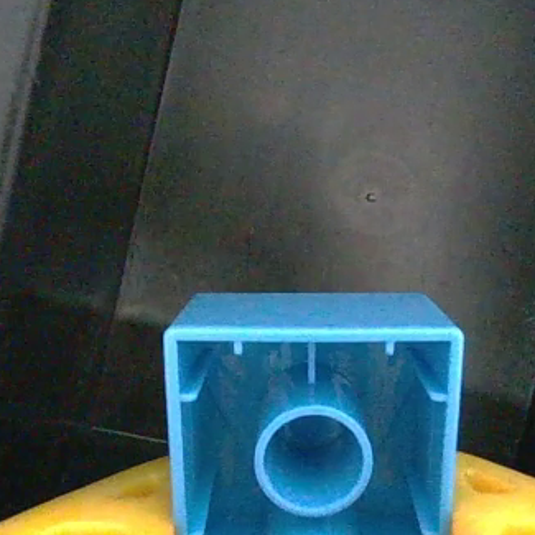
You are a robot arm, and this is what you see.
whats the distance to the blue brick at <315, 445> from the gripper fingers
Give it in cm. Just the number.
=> 1.1
